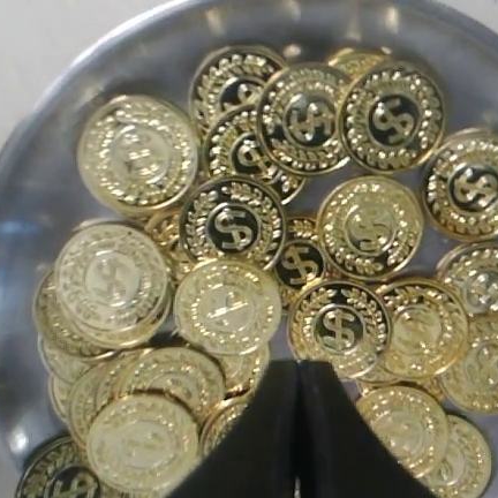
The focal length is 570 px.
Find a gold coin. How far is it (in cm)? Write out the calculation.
Pixel: (476, 193)
Endpoints: (455, 236), (496, 134)
Span in pixels = sqrt((496 - 455)**2 + (236 - 134)**2) = 110 px
Actual span ~ 3.4 cm
Depth = focal length * actual span / span in pixels = 570 * 3.4 / 110 = 17.6 cm
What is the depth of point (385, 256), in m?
0.185
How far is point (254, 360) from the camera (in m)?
0.189
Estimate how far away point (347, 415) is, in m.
0.092
